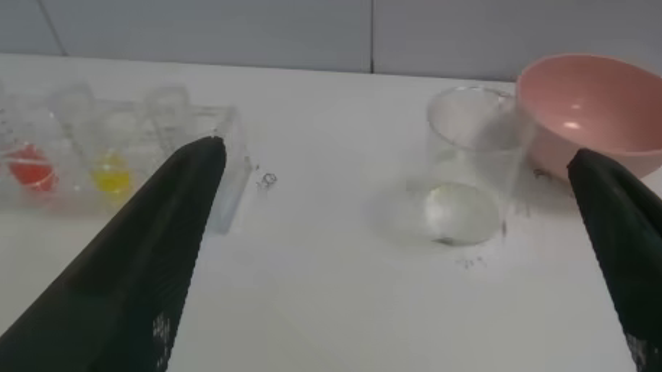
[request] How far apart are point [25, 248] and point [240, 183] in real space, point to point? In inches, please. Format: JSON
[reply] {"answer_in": 7.3}
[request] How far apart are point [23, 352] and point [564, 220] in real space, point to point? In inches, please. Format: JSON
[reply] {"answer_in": 16.1}
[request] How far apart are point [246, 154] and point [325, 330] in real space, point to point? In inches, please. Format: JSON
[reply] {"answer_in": 8.0}
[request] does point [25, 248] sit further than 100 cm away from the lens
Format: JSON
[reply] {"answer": false}
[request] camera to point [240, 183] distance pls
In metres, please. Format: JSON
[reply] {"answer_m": 0.443}
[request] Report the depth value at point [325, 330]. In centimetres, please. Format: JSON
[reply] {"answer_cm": 33.9}
